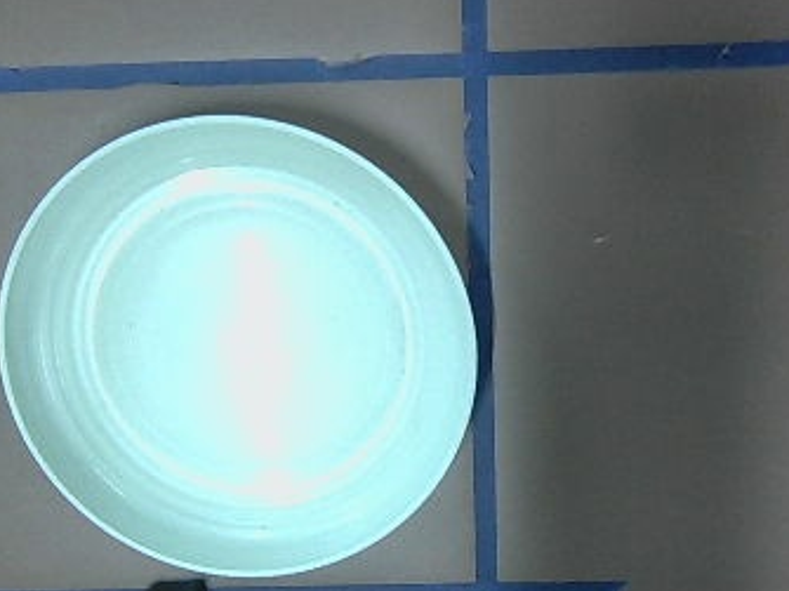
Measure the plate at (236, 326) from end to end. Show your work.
Real span ≈ 19.8 cm
Edge pixels: (66, 176), (406, 515)
Apparent span = √((406 − 66)² + (515 − 176)²) = 480 px
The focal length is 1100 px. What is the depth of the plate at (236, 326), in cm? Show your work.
Depth = focal length × real span ÷ apparent span = 1100 × 19.8 ÷ 480 = 45.4 cm
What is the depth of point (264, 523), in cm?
48.9
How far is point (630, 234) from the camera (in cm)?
46.0
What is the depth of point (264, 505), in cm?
48.9
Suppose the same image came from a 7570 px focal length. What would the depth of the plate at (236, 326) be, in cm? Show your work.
Depth = focal length × real span ÷ apparent span = 7570 × 19.8 ÷ 480 = 312.3 cm
